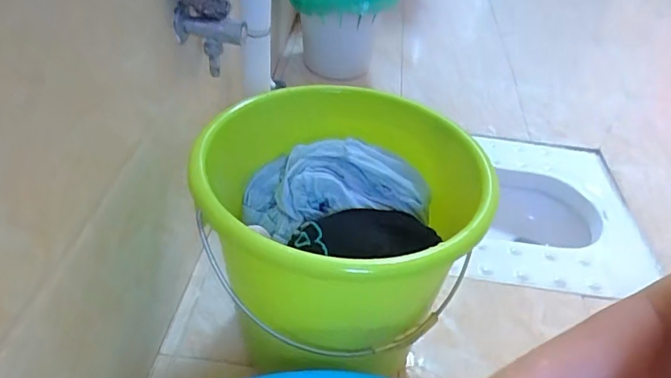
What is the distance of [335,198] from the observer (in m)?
0.60

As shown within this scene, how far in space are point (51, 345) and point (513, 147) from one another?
97.2 cm

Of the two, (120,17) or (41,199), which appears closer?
(41,199)

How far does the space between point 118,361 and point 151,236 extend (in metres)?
0.14

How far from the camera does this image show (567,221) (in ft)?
3.48

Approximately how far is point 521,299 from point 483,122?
1.585ft

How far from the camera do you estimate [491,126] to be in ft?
3.78

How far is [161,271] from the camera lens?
2.125 feet

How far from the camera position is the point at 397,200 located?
61.4 cm

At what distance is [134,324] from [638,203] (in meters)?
0.97

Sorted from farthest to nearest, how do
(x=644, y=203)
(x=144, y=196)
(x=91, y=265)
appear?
1. (x=644, y=203)
2. (x=144, y=196)
3. (x=91, y=265)

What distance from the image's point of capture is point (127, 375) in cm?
58.2

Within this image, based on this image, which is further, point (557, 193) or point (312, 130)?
point (557, 193)

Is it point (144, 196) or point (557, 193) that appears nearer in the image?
point (144, 196)

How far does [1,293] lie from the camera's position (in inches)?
13.65

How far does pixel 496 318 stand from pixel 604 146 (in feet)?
1.95

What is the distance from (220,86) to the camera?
75.5 cm

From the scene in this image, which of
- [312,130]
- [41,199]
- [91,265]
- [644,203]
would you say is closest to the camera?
[41,199]

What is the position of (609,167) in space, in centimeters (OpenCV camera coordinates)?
(58.8, -4.6, 107.9)

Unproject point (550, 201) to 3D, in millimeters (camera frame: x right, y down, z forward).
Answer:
(456, 26, 1067)

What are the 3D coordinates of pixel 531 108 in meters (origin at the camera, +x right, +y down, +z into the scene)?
(0.448, -0.183, 1.151)

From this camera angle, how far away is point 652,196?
1.04 m

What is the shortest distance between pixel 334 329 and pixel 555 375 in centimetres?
23.2
